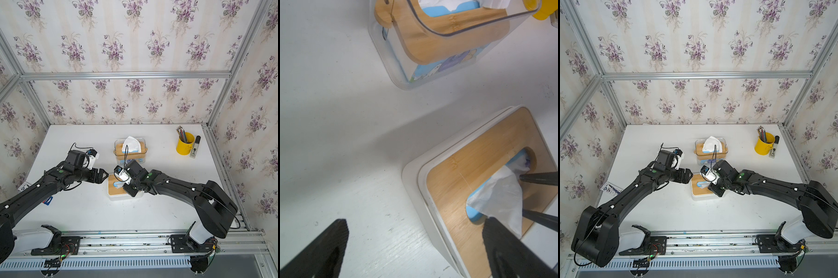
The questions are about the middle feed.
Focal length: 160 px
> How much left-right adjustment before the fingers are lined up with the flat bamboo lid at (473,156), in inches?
2.4 inches right, more or less.
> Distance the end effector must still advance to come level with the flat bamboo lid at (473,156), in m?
Looks like 0.074 meters.
